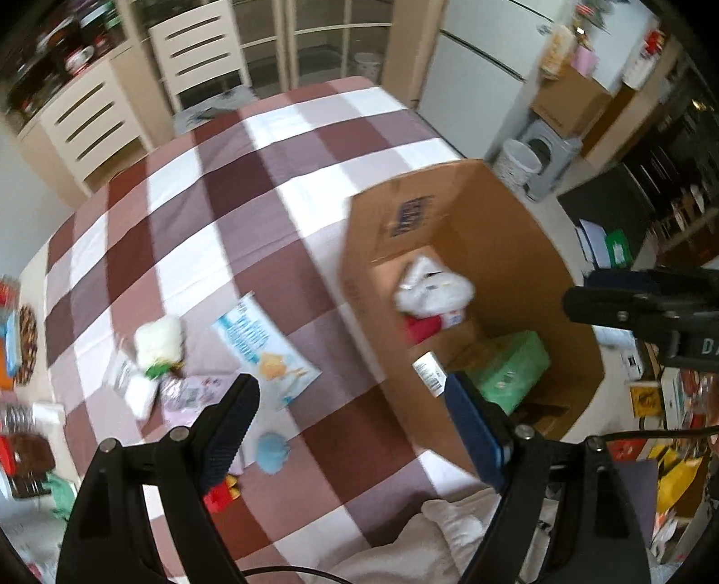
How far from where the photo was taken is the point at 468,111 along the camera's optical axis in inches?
41.60

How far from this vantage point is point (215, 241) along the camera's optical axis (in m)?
0.312

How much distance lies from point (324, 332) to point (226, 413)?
207 mm

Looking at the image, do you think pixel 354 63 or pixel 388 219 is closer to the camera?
pixel 388 219

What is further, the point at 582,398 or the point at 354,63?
the point at 354,63

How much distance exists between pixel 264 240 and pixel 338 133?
0.214 m

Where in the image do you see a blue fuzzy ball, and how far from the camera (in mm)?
(272, 453), 237 mm

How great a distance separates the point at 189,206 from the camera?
32.7 centimetres

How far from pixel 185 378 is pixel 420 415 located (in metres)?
0.247

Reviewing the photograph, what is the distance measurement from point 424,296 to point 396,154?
0.233m

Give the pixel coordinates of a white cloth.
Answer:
(428, 541)

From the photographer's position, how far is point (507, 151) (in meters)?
1.030

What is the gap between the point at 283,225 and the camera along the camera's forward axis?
0.325 m

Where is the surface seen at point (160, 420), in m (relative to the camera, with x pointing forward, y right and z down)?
(0.235, -0.229, 0.147)

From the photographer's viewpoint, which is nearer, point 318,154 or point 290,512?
point 290,512

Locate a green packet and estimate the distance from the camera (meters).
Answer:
(514,368), 0.214 meters

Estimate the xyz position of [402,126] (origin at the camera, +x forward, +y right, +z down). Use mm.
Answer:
(401, 72, -274)

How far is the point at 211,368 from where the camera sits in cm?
26.3

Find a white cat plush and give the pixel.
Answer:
(431, 289)

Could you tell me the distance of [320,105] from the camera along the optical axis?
1.345ft

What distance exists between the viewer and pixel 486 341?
0.938 feet

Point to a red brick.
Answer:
(217, 495)

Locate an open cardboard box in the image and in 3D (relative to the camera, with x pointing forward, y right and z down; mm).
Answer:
[550, 252], at (194, 162, -34)
